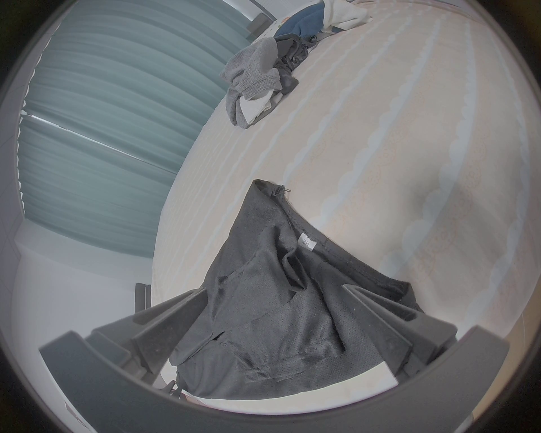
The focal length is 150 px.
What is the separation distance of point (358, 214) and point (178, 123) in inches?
66.04

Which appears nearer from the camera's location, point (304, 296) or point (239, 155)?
point (304, 296)

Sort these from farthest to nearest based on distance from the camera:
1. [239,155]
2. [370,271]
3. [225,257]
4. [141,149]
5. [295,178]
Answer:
[141,149]
[239,155]
[225,257]
[295,178]
[370,271]

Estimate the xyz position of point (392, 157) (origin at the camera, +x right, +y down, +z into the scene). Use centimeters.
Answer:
(11.1, -5.4, 10.3)

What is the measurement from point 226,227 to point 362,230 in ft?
0.704

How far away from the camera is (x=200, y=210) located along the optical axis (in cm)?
38.5

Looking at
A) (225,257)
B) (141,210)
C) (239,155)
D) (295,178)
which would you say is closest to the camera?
(295,178)

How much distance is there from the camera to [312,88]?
0.668 ft

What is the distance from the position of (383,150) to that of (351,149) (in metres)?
0.034

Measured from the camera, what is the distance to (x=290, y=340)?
0.110 m

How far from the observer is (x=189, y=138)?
1.269 m

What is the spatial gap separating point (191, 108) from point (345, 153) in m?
1.596

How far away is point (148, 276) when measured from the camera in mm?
1887

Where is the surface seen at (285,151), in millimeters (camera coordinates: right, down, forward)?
(23, -96, 204)

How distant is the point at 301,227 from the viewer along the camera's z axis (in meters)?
0.152

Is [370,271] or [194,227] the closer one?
[370,271]

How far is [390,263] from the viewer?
89 millimetres

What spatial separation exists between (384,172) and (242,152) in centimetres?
27.0

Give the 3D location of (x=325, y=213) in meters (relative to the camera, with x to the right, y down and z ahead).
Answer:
(0.055, -0.003, 0.140)

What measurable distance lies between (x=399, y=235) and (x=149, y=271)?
2.995m

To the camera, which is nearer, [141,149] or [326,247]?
[326,247]

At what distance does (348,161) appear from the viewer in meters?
0.134

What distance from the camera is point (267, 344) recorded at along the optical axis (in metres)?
0.123
